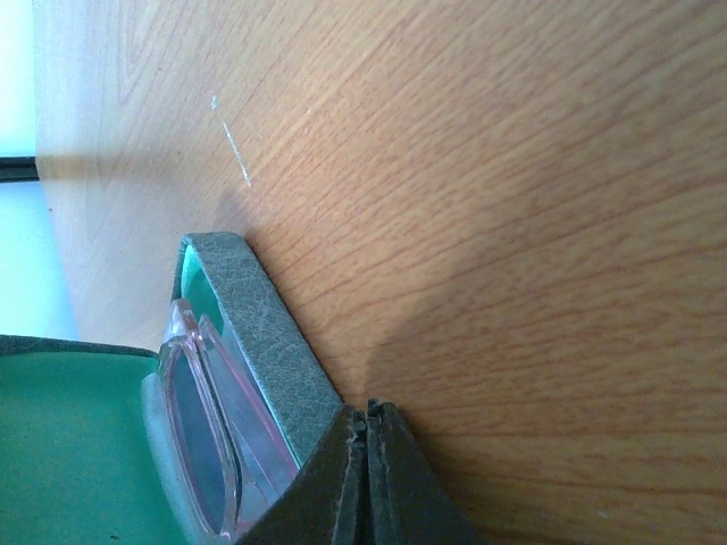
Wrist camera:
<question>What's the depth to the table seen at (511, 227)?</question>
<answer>2.5 in</answer>
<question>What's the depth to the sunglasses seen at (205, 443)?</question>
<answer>4.5 in</answer>
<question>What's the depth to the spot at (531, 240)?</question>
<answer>2.5 in</answer>
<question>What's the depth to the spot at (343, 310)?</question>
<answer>4.0 in</answer>
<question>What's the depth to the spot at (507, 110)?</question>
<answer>2.4 in</answer>
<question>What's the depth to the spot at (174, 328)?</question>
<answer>4.9 in</answer>
